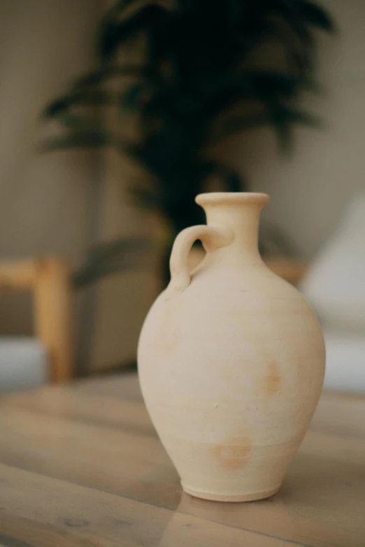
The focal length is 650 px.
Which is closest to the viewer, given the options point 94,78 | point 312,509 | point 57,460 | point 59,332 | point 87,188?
point 312,509

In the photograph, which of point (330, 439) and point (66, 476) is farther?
point (330, 439)

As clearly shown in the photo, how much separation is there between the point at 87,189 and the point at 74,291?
0.44 meters

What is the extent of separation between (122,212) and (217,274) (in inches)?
94.1

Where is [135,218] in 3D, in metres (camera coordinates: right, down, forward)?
(-0.22, -0.26, 3.02)

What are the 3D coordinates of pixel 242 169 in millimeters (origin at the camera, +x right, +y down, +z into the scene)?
(265, -456, 2859)

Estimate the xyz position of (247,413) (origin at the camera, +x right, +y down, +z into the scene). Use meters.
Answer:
(0.05, 0.12, 0.55)

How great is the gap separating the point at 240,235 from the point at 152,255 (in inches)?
87.9

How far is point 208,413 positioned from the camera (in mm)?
558

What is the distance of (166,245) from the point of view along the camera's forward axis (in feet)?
8.01

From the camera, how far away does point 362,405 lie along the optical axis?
0.99 m

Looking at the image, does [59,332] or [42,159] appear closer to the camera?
[59,332]

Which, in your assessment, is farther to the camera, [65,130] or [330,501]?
[65,130]

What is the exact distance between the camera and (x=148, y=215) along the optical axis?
3094 mm

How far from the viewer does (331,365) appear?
1.29m

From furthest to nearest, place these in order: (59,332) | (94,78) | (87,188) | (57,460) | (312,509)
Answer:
(87,188)
(94,78)
(59,332)
(57,460)
(312,509)

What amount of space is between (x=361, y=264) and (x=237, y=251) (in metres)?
1.06

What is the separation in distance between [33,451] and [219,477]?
0.88ft

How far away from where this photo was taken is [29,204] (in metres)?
2.55

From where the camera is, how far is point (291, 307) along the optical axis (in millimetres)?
572

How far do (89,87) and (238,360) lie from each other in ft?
7.91

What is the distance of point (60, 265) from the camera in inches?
65.9

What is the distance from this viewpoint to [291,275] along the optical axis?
1746 millimetres
